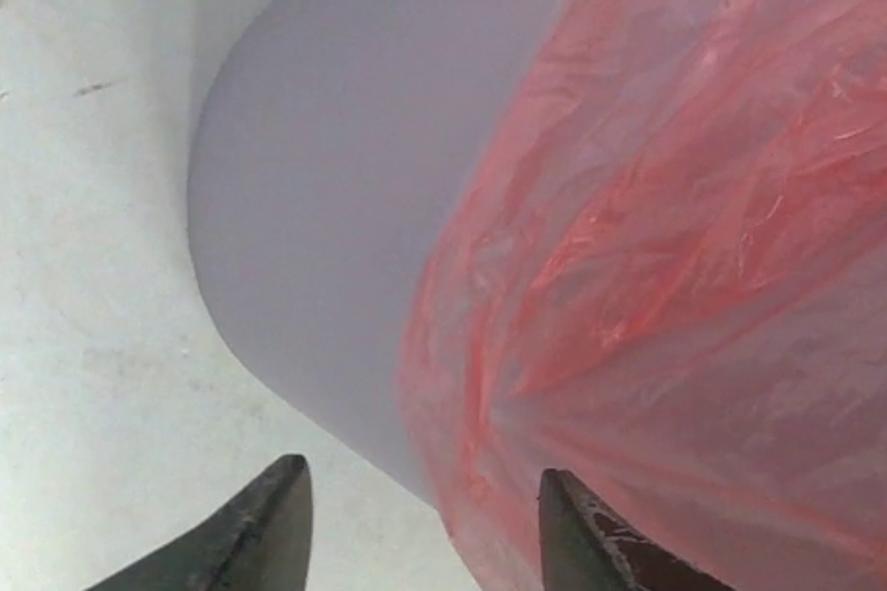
How far is the bag near 829,300 from where the fingertips are?
A) 7.0 inches B) 4.5 inches C) 2.9 inches
C)
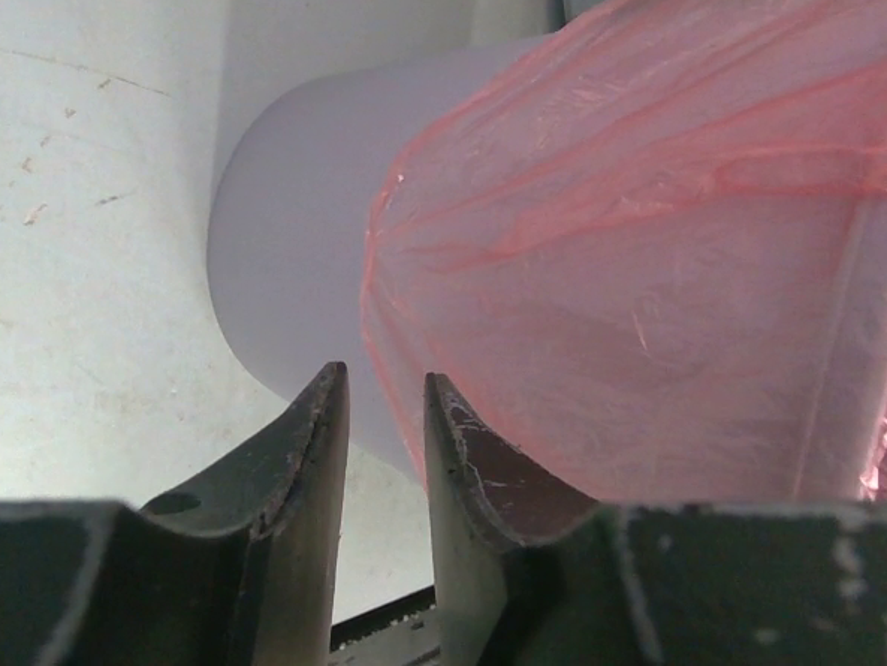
How far is the bag near 658,232 from where the fingertips are?
A) 1.4 inches B) 2.7 inches C) 0.7 inches D) 0.4 inches
B)
